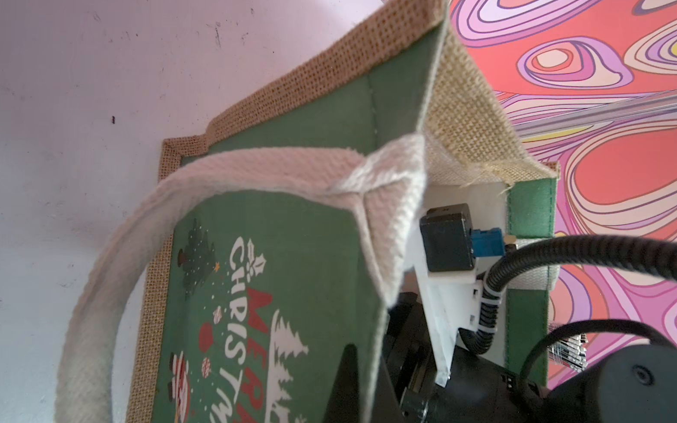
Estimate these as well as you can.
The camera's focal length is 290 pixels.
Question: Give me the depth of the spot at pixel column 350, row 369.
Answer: About 8.3 centimeters.

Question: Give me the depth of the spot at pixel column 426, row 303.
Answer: About 16.9 centimeters.

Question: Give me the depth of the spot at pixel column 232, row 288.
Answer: About 15.1 centimeters.

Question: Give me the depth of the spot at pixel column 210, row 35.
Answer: About 27.2 centimeters.

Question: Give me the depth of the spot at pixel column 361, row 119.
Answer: About 8.6 centimeters.

